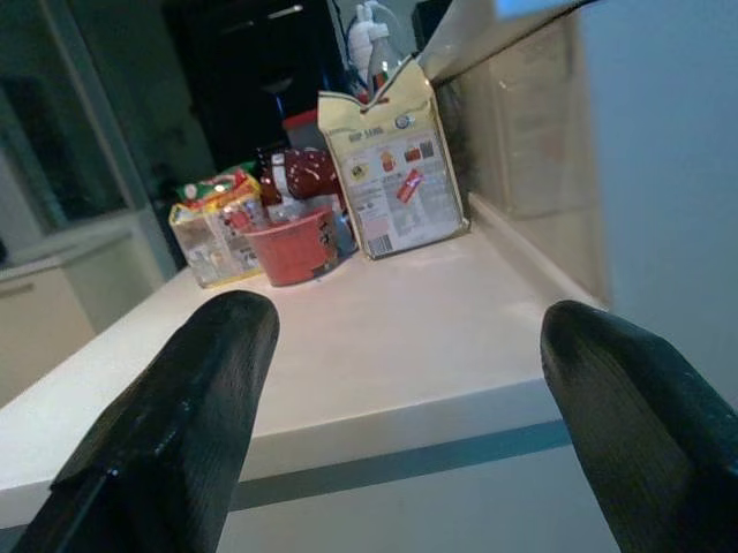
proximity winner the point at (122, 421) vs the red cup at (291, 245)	The point at (122, 421)
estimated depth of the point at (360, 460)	31.8 cm
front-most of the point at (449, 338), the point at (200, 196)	The point at (449, 338)
